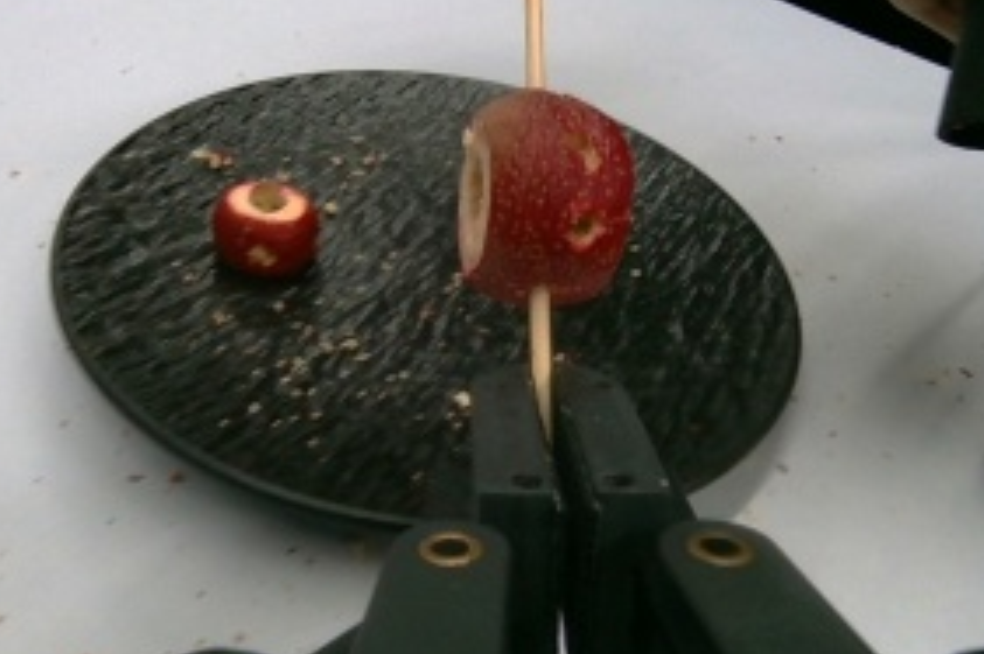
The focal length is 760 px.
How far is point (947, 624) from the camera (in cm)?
17.8
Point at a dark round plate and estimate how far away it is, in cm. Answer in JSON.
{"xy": [295, 379], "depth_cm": 18.7}
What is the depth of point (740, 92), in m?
0.381
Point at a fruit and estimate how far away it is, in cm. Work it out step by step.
Position in the image: (548, 166)
Edges: (546, 92), (546, 288)
Size in the image = 288 − 92 = 196 px
Real size ≈ 2.2 cm
Depth = focal length × real size ÷ size in the image = 760 × 2.2 ÷ 196 = 8.5 cm
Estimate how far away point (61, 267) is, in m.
0.188
